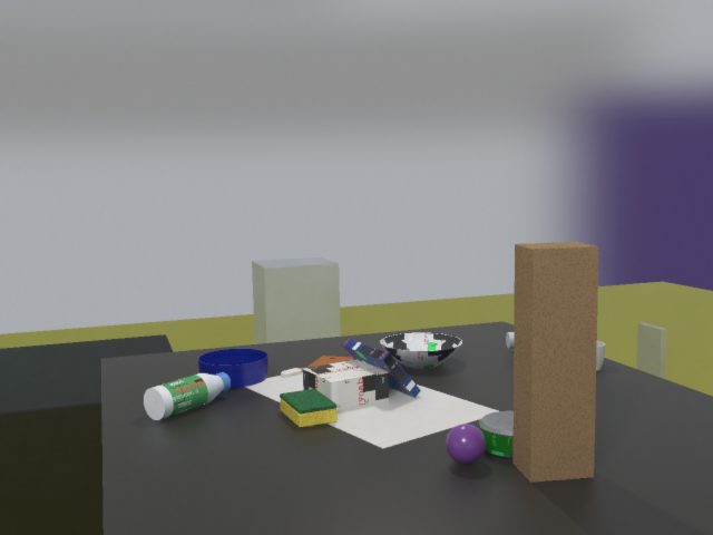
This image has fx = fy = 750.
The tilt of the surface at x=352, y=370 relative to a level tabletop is 0°.
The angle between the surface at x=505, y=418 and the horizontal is 0°.
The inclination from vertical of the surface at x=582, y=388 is 0°.
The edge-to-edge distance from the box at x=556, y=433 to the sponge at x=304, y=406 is 26.2 centimeters.
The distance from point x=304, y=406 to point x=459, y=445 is 25.1 centimeters.
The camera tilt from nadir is 83°.
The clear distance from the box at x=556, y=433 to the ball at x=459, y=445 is 3.2 centimeters.
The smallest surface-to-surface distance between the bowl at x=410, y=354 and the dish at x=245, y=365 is 20.0 centimeters.
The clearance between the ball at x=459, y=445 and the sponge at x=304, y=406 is 19.4 centimeters.
